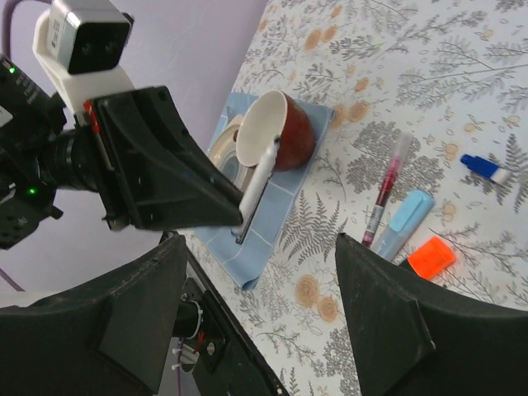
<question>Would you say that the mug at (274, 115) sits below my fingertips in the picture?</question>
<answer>No.</answer>
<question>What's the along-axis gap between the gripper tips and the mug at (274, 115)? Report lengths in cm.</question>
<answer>30.9 centimeters.</answer>
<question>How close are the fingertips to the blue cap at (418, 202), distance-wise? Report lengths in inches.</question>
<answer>8.4 inches.</answer>
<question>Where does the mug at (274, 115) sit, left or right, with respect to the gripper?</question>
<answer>Right.</answer>
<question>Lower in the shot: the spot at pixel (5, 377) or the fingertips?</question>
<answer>The spot at pixel (5, 377).</answer>
